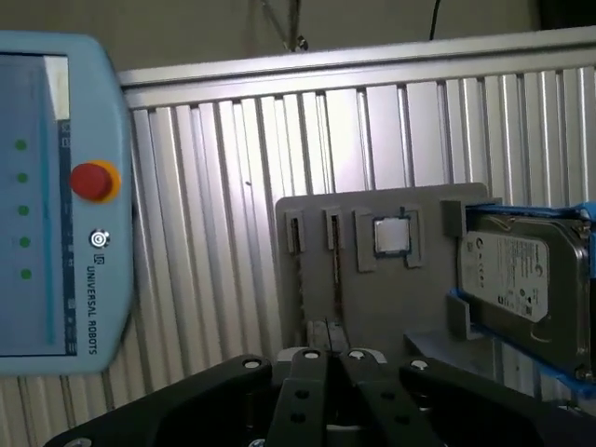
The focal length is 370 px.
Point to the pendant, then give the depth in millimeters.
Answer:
[56,204], 316 millimeters

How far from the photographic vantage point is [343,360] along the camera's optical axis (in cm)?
11.2

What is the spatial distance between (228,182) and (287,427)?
0.297 metres

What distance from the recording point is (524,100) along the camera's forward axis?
0.359 meters

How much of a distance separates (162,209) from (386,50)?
0.260 m

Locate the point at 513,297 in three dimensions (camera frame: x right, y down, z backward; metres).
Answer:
(0.162, 0.053, -0.276)

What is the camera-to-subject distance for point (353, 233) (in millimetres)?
348

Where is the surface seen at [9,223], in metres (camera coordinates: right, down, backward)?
(-0.251, -0.004, -0.316)

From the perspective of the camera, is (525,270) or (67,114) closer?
(525,270)

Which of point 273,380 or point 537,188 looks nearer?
point 273,380

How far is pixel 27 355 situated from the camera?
326 mm

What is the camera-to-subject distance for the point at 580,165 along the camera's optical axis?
0.367 m

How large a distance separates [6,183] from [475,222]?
0.407 metres

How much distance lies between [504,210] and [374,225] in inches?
4.20

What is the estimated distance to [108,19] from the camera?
105.8 centimetres

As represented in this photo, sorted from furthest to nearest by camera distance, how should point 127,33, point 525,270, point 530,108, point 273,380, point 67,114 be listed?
point 127,33 > point 530,108 > point 67,114 > point 525,270 > point 273,380

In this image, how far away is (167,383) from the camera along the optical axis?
1.158ft

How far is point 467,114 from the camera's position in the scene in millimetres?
357

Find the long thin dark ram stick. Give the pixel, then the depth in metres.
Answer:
(335, 278), 0.352 metres
